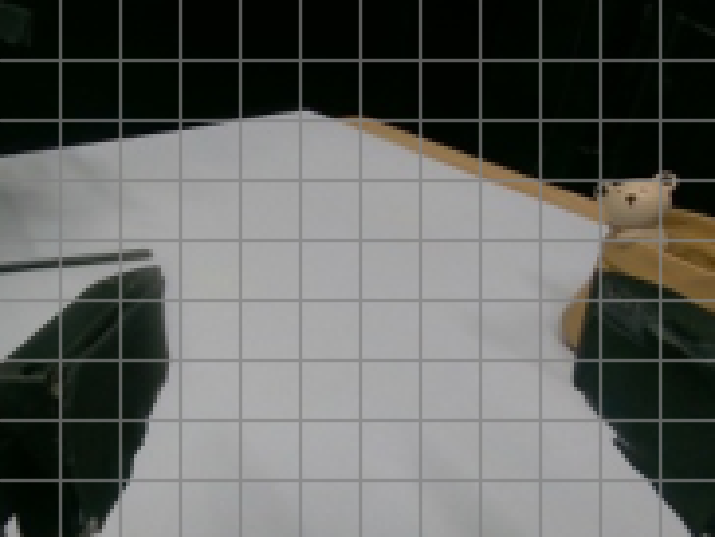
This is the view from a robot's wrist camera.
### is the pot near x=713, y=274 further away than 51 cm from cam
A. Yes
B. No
B

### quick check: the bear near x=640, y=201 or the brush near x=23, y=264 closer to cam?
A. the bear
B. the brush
A

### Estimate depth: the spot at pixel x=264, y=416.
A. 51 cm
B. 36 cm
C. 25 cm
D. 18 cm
C

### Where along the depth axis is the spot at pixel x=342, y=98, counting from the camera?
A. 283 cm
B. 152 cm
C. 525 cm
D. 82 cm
B

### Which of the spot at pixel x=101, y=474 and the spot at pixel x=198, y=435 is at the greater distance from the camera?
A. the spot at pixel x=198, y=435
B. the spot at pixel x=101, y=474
A

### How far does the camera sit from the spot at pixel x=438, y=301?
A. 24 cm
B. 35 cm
B

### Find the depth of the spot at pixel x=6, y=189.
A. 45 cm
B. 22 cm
A

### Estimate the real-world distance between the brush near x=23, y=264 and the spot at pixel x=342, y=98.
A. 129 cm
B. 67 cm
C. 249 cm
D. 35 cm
A

